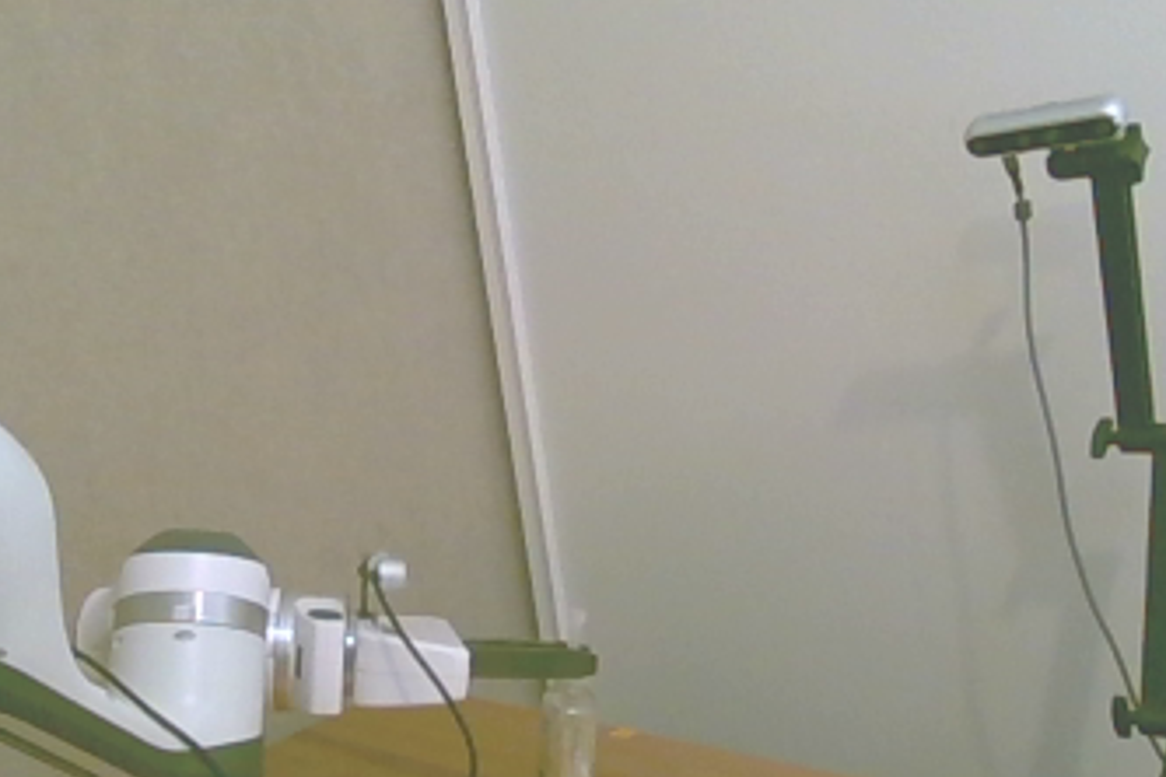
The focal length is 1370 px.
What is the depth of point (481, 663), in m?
0.97
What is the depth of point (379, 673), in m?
0.89
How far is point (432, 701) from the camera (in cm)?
89.5
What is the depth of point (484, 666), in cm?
97.3
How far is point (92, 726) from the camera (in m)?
0.73
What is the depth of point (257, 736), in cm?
84.3
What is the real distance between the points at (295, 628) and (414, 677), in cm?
10.1
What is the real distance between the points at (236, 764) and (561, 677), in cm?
26.0
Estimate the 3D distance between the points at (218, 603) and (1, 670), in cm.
17.3
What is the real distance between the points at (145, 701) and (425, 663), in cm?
17.5
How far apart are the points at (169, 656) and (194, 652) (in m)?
0.01
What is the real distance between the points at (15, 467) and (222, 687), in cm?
20.3
